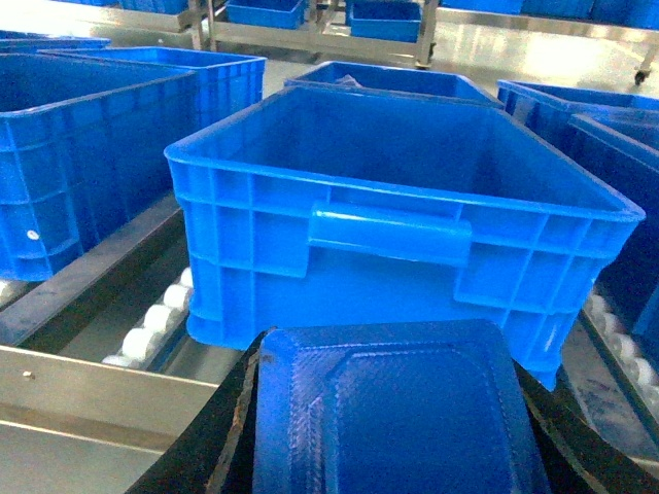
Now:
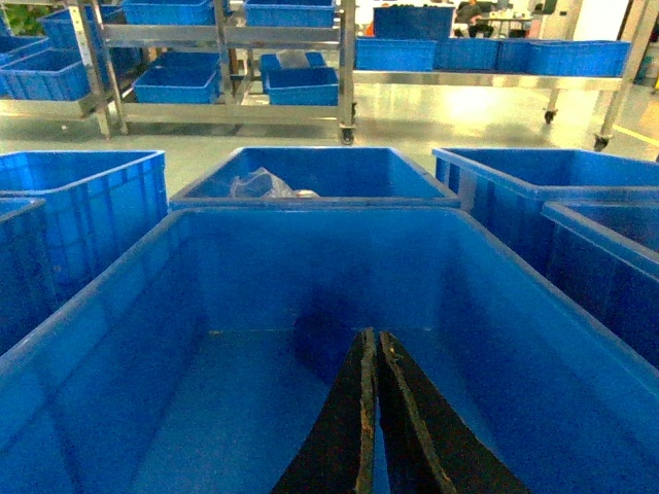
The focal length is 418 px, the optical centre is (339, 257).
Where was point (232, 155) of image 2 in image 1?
[322, 66]
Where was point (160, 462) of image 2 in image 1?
hidden
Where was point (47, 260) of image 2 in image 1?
[193, 117]
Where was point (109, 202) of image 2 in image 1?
[228, 88]
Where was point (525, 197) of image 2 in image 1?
[559, 110]
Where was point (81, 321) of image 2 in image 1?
[253, 119]
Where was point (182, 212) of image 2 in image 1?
[295, 87]
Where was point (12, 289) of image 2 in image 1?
[177, 128]
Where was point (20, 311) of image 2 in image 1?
hidden
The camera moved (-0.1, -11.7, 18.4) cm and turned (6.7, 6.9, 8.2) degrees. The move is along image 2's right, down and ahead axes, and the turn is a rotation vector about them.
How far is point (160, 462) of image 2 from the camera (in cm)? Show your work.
In image 1: hidden, so can't triangulate
Depth ≈ 34.1 cm
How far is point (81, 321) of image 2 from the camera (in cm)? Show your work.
In image 1: (253, 119)
Lens distortion: small
Without the rotation = (253, 119) rotated by (-6.7, -6.9, -8.2) degrees = (187, 185)
Disparity in y = 185 − 321 = -136 px
Pixels from centre = 185 − 257 = -72 px
Depth = (focal length × move down − pixels from centre × move ahead) / disparity = (418 × (-11.7) − (-72) × 18.4) / (-136) = (-4890.6 − (-1324.8)) / (-136) = -3565.8 / (-136) = 26.2 cm
